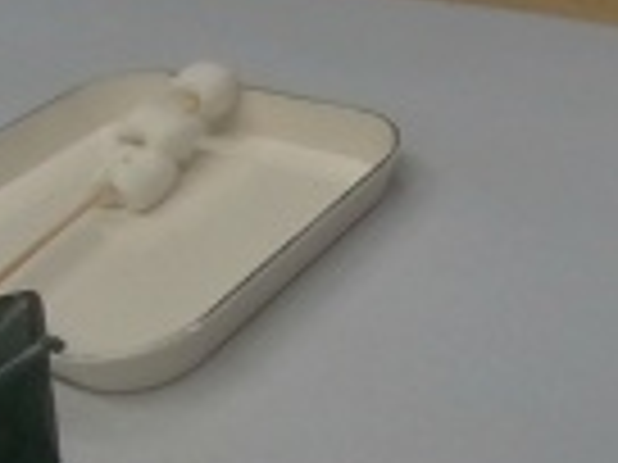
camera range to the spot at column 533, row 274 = 29.4 centimetres.
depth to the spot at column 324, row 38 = 47.2 centimetres.
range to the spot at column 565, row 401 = 24.6 centimetres.
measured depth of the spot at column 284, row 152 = 37.7 centimetres.
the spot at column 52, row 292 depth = 32.2 centimetres.
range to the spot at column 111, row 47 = 49.9 centimetres.
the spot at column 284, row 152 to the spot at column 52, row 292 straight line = 10.3 centimetres.
